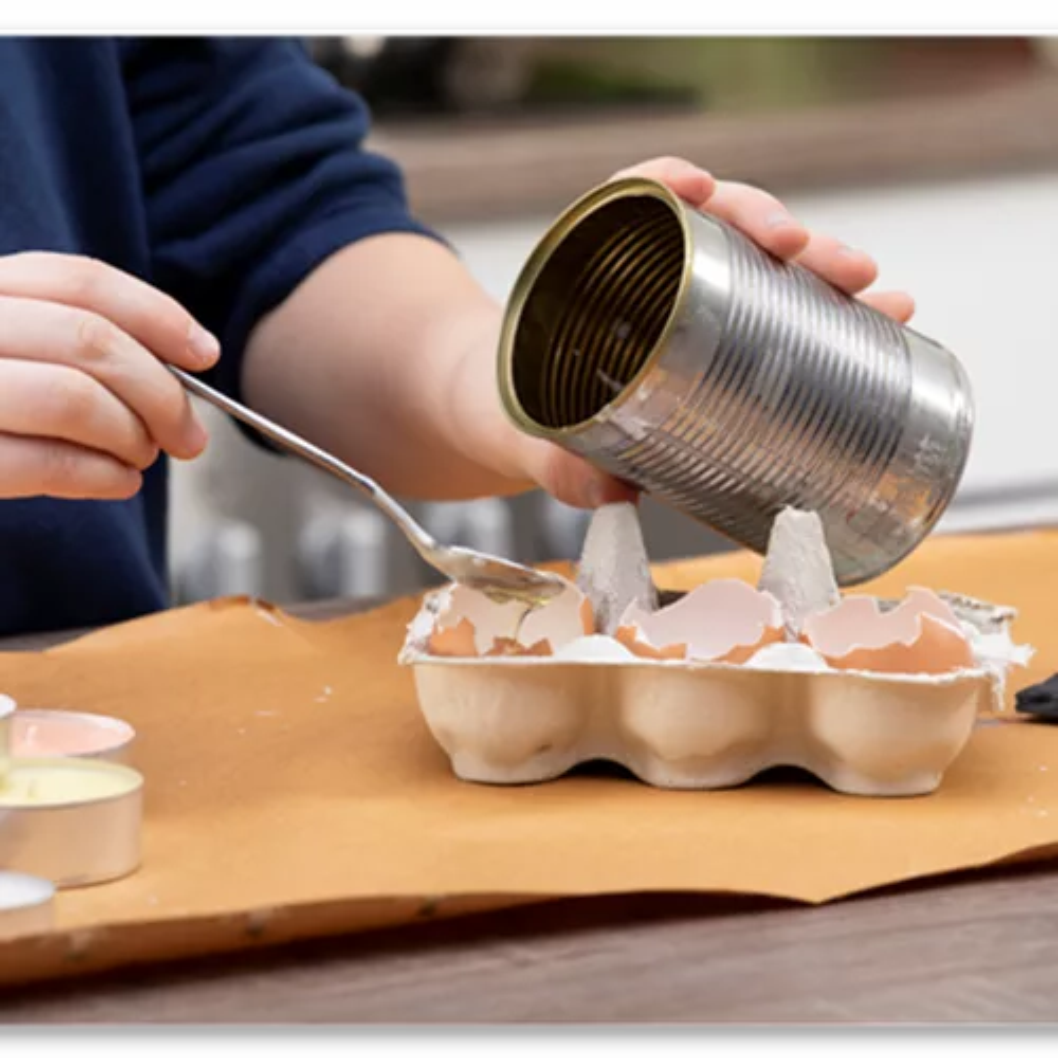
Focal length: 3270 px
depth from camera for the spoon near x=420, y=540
The camera is 76.8 cm from the spoon near x=420, y=540.
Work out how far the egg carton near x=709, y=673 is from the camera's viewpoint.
It's roughly 71.4 cm from the lens.
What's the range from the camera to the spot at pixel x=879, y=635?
Depth: 73.6 cm.
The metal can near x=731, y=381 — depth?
Its depth is about 72.8 cm.
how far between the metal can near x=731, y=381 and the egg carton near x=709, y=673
Straight line: 6.6 cm.
